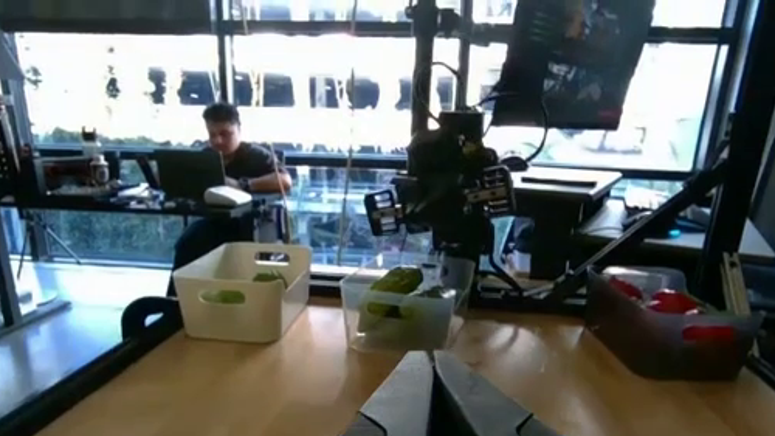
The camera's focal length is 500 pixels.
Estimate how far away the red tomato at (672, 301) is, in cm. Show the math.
Actual size ≈ 5.7 cm
Edge pixels: (652, 300), (697, 304)
Size in the image = √((697 - 652)² + (304 - 300)²) = 45 px
Distance = focal length · actual size / size in the image = 500 · 5.7 / 45 = 63.3 cm
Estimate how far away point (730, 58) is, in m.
2.953
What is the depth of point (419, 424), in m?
0.070
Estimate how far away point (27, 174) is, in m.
2.078
